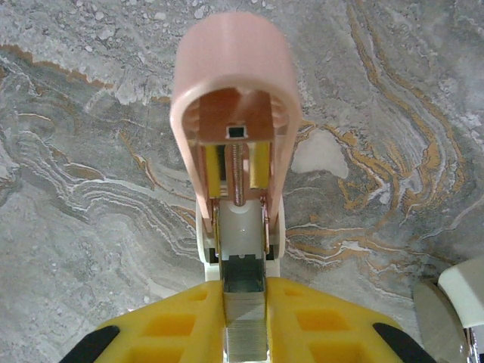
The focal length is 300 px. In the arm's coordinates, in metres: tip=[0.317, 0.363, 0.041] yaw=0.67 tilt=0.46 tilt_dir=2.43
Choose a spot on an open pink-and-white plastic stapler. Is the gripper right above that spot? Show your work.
Open pink-and-white plastic stapler: pixel (234, 113)
Going straight down, the gripper lands at: (246, 293)
Offset right in the picture ≈ 0.001 m
Offset up in the picture ≈ 0.051 m
Picture right, in the arm's axes = (cos(yaw), sin(yaw)) = (cos(0.67), sin(0.67)) = (0.784, 0.621)
Picture up, in the arm's axes = (-sin(yaw), cos(yaw)) = (-0.621, 0.784)
Move = offset right × picture right + offset up × picture up = 0.001 × (0.784, 0.621) + 0.051 × (-0.621, 0.784) = (-0.031, 0.041) m
Target = tip + move = (0.317, 0.363) + (-0.031, 0.041) = (0.286, 0.404) m
Distance to move = √((-0.031)² + 0.041²) = 0.051 m
Lined up (within 0.02 m)? 0.051 ≥ 0.02, so no
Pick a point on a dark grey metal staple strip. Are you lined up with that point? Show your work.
Dark grey metal staple strip: pixel (246, 336)
Going straight down, the gripper lands at: (246, 293)
Offset right in the picture ≈ -0.001 m
Offset up in the picture ≈ -0.014 m
Picture right, in the arm's axes = (cos(yaw), sin(yaw)) = (cos(0.67), sin(0.67)) = (0.784, 0.621)
Picture up, in the arm's axes = (-sin(yaw), cos(yaw)) = (-0.621, 0.784)
Move = offset right × picture right + offset up × picture up = -0.001 × (0.784, 0.621) + (-0.014) × (-0.621, 0.784) = (0.008, -0.012) m
Target = tip + move = (0.317, 0.363) + (0.008, -0.012) = (0.325, 0.351) m
Distance to move = √(0.008² + (-0.012)²) = 0.014 m
Lined up (within 0.02 m)? 0.014 < 0.02, so yes
